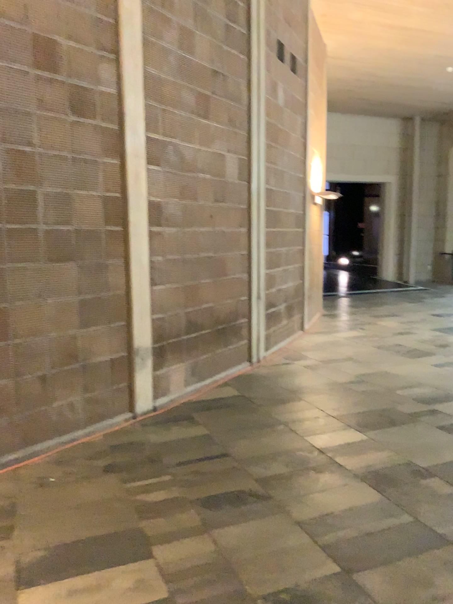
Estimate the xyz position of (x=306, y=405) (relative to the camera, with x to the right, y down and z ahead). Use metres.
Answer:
(0.69, 0.92, 4.40)

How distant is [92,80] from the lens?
11.9 ft

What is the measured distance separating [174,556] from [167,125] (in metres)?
3.36

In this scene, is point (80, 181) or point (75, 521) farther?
point (80, 181)

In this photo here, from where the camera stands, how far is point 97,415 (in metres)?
3.93

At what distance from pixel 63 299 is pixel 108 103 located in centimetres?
151

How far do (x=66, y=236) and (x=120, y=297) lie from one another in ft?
2.24

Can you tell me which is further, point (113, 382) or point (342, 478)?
point (113, 382)

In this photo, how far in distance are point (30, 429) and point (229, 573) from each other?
6.09 feet

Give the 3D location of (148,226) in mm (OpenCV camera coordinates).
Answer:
(-659, -616, 4203)

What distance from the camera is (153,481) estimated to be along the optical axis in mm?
3086

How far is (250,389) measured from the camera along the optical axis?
16.3ft

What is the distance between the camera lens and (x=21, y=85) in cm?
321

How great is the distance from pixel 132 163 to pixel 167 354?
1.68 m

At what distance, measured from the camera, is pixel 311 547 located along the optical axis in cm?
243

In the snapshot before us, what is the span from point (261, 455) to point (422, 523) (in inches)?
44.7

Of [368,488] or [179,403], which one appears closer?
[368,488]

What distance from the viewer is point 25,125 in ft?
10.7

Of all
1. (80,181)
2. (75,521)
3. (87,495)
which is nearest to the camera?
(75,521)

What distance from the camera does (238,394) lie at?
15.8ft

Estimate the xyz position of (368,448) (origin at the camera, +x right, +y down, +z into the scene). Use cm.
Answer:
(98, 103, 351)

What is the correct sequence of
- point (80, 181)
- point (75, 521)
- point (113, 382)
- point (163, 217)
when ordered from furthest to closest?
point (163, 217) → point (113, 382) → point (80, 181) → point (75, 521)

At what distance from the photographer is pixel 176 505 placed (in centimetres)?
281
